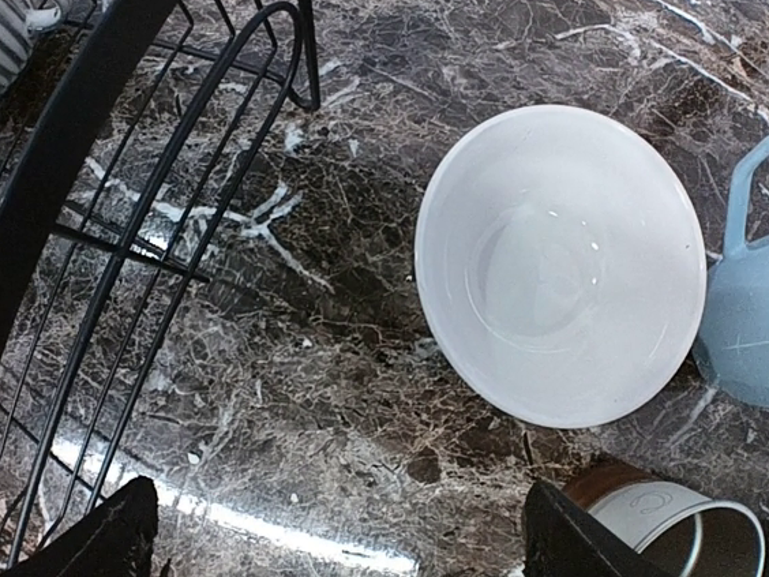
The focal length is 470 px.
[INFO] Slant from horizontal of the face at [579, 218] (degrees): 69
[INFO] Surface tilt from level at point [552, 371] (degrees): 69
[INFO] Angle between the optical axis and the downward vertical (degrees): 6
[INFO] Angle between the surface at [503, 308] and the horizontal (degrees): 9
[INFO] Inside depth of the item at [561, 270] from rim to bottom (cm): 5.0
